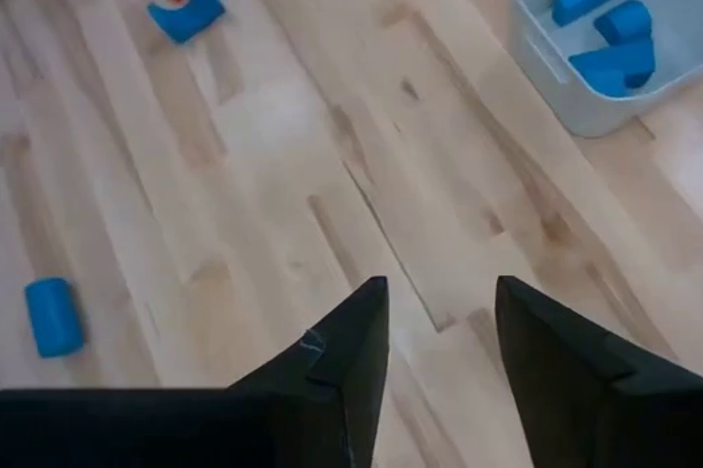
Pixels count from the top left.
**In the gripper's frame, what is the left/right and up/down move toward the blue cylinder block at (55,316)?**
left 12.0 in, down 5.5 in

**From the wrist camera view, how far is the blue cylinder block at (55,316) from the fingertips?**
15.7 in

